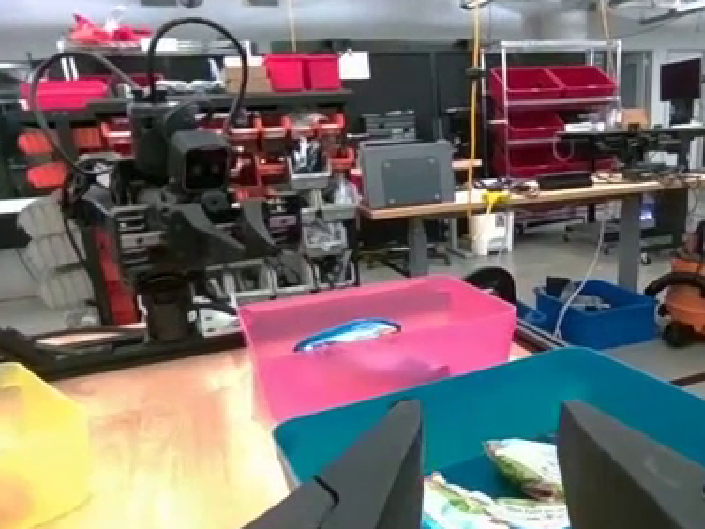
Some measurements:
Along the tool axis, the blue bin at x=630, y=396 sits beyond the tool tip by 28.2cm.
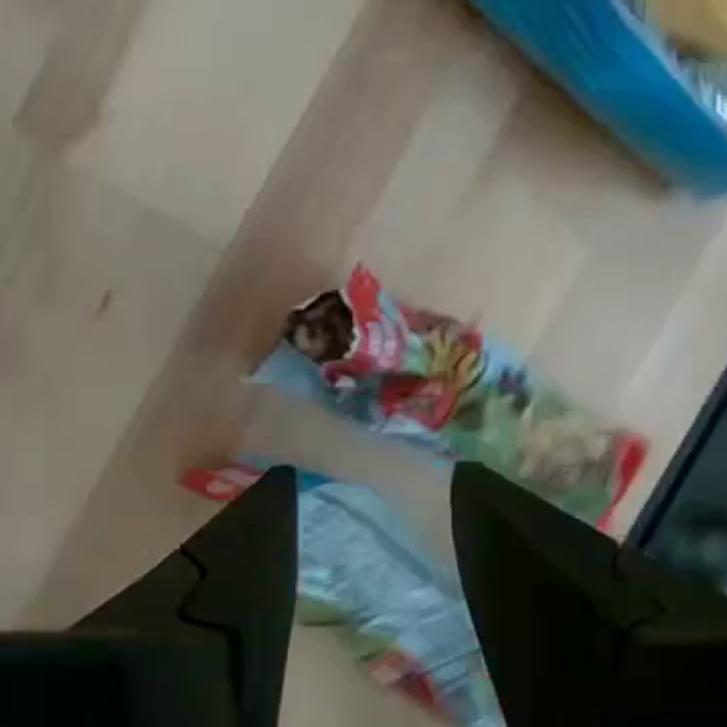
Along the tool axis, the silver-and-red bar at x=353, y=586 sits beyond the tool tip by 3.8cm.
